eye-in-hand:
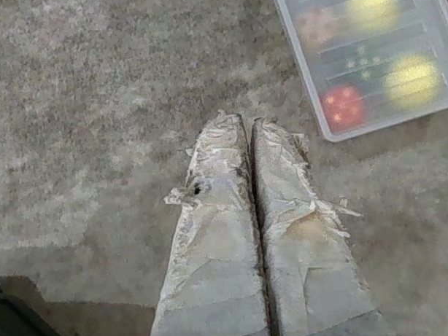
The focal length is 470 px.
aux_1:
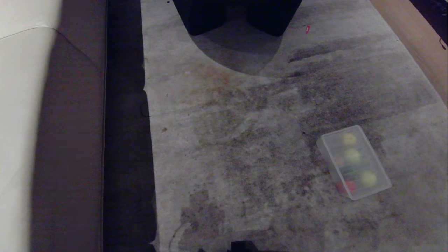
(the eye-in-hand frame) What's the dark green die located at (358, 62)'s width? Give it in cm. roughly 4.9 cm
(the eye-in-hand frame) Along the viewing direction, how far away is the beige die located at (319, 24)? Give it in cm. roughly 57.2 cm
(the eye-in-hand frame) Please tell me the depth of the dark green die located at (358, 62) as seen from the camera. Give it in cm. roughly 56.6 cm
